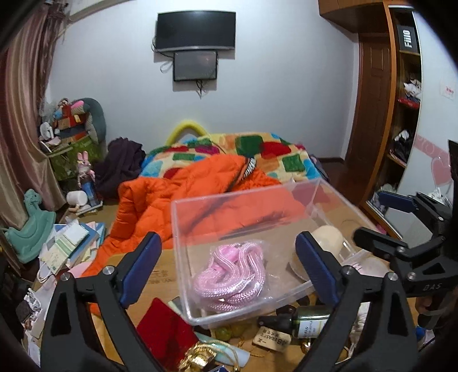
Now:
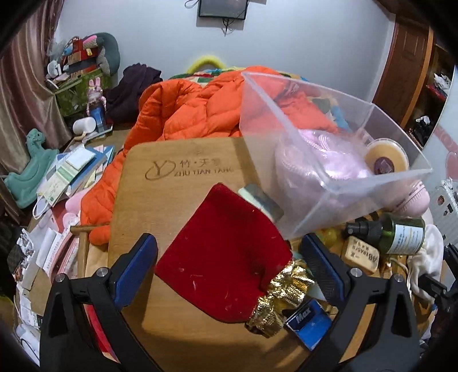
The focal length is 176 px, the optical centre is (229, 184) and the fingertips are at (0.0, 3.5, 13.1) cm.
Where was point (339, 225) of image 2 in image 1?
[253, 317]
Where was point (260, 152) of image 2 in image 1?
[194, 263]
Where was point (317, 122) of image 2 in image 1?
[263, 210]
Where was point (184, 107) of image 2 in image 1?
[150, 208]
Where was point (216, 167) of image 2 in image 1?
[163, 277]
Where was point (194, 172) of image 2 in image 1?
[147, 282]
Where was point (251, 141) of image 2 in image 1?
[186, 255]
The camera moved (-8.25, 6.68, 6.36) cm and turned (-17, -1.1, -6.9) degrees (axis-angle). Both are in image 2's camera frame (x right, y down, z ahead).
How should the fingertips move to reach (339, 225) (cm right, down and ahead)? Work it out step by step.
In image 1: (253, 317)
Lens distortion: too large to triangulate
Depth ≈ 13.8 cm
Right of the camera ≈ 10.3 cm
Down from the camera ≈ 3.8 cm
From the fingertips = (right, down, depth) - fingertips = (10.3, 3.8, 13.8) - (0.0, 3.5, 13.1) = (10.3, 0.3, 0.7) cm
Would the fingertips close on that exact spot? no
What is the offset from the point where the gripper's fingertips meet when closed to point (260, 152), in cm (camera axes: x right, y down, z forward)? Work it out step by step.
In image 1: (194, 263)
Lens distortion: too large to triangulate
Depth ≈ 14.8 cm
Right of the camera = (x - centre x) × depth / focal length = (260 - 229) × 14.8 / 176 = 2.6 cm
Down from the camera = (y - centre y) × depth / focal length = (152 - 184) × 14.8 / 176 = -2.7 cm
From the fingertips = (right, down, depth) - fingertips = (2.6, -2.7, 14.8) - (0.0, 3.5, 13.1) = (2.6, -6.2, 1.7) cm
Would the fingertips close on that exact spot? no
